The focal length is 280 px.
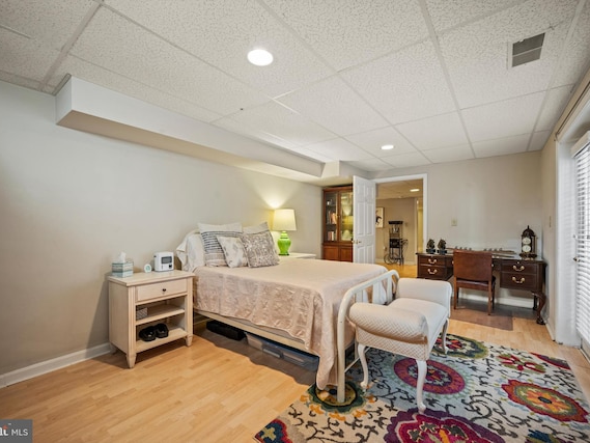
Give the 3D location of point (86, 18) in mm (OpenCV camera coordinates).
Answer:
(-1114, -1084, 1467)

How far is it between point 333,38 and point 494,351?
303 centimetres

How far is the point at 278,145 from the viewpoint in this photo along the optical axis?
3.73m

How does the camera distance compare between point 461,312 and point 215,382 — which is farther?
point 461,312

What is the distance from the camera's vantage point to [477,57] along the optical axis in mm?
1796

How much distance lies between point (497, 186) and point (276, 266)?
3.70m

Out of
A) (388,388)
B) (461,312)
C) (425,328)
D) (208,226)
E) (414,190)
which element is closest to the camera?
(425,328)

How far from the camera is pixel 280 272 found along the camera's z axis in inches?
109

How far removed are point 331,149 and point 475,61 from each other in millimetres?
2175

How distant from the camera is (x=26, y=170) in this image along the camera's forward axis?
7.13 feet

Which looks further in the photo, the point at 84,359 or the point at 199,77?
the point at 84,359

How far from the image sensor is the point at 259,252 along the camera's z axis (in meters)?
3.17

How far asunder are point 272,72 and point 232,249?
186 cm

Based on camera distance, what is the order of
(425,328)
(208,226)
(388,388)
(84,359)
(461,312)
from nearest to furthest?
(425,328), (388,388), (84,359), (208,226), (461,312)

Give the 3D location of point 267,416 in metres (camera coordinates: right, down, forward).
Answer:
(-0.18, 1.22, 1.74)

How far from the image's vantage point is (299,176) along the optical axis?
463 cm

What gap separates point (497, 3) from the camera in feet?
4.46

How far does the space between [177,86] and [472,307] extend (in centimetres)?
466

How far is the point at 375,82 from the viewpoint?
209cm

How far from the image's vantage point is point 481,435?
1.59m

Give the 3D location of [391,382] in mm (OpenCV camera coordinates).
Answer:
(729, 1220, 2111)

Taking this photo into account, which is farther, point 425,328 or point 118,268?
point 118,268

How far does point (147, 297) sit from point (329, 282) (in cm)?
159
